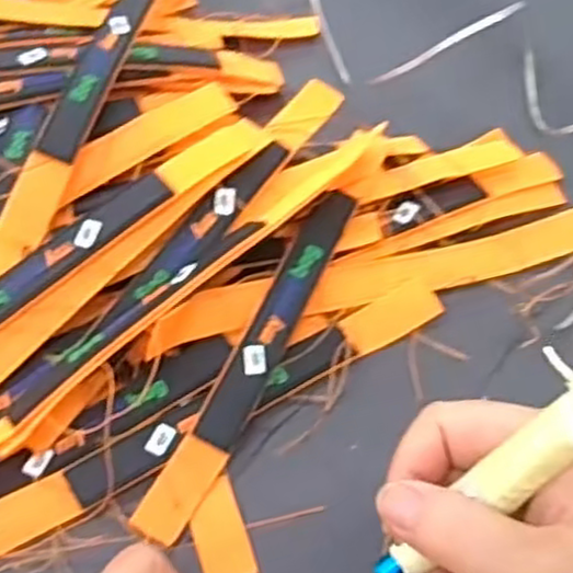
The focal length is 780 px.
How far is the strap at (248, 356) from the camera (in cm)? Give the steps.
Endpoints: (350, 196), (149, 541)
True size ≈ 17.6 cm
Size in pixels = √((350 - 149)² + (541 - 196)²) = 399 px
Distance = focal length × true size / size in pixels = 780 × 17.6 / 399 = 34.4 cm
